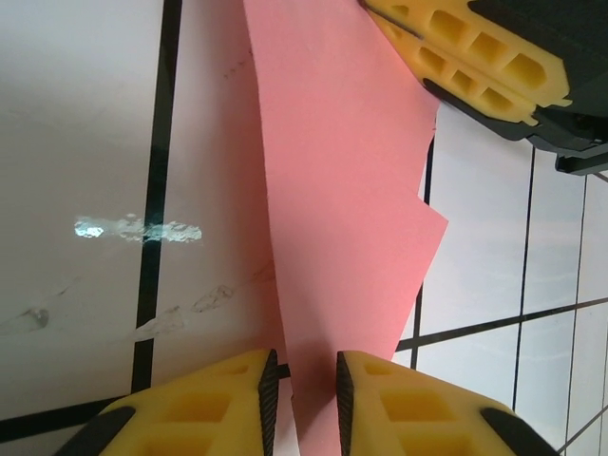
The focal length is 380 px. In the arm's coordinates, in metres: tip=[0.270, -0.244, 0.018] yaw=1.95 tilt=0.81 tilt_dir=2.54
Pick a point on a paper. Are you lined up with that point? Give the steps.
Paper: pixel (349, 118)
Spot straight below the gripper: (291, 359)
Gap right in the picture ≈ 0.024 m
Gap up in the picture ≈ 0.067 m
Picture right, in the arm's axes = (cos(yaw), sin(yaw)) = (cos(1.95), sin(1.95)) = (-0.370, 0.929)
Picture up, in the arm's axes = (-sin(yaw), cos(yaw)) = (-0.929, -0.370)
Move = gap right × picture right + gap up × picture up = 0.024 × (-0.370, 0.929) + 0.067 × (-0.929, -0.370) = (-0.071, -0.002) m
Target = tip + move = (0.270, -0.244) + (-0.071, -0.002) = (0.199, -0.246) m
Distance to move = √((-0.071)² + (-0.002)²) = 0.071 m
Lined up (within 0.02 m)? 0.071 ≥ 0.02, so no
